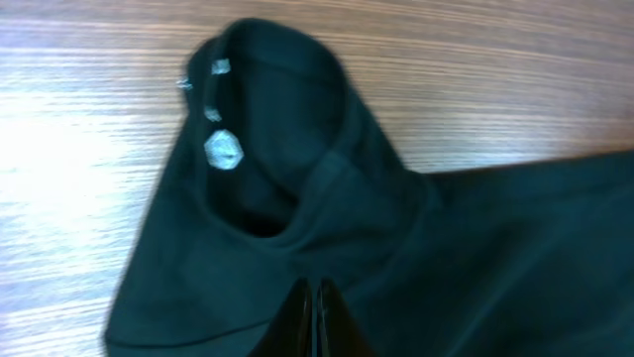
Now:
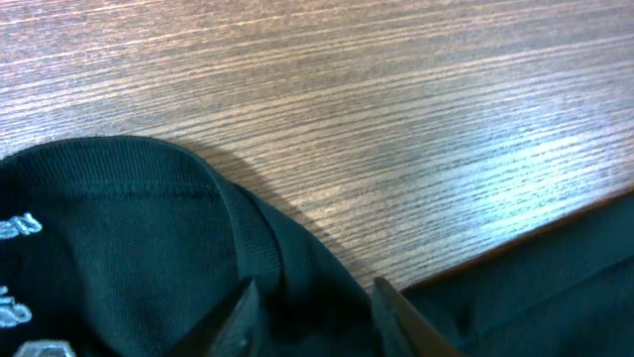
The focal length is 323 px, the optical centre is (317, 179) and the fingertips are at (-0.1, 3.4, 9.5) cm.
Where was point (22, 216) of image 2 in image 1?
[224, 59]
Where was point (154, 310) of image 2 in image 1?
[279, 141]
